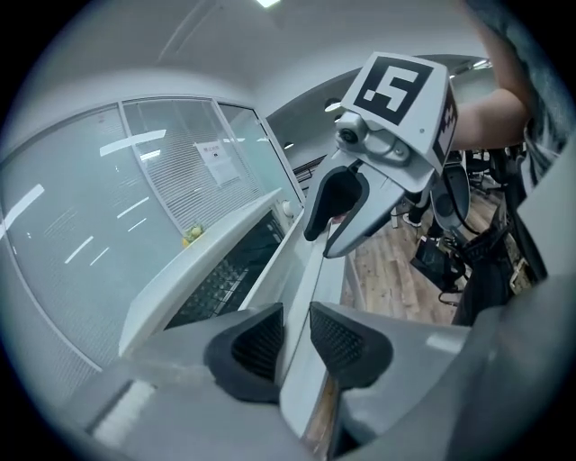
[request] Depth to point (238, 231), please.
A) 37.3 cm
B) 20.9 cm
[reply] B)
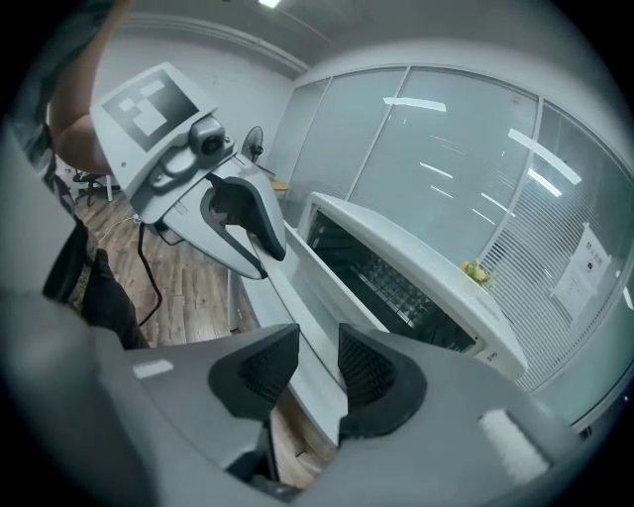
[request] Depth to point (328, 177), please.
A) 251.5 cm
B) 145.8 cm
[reply] B)
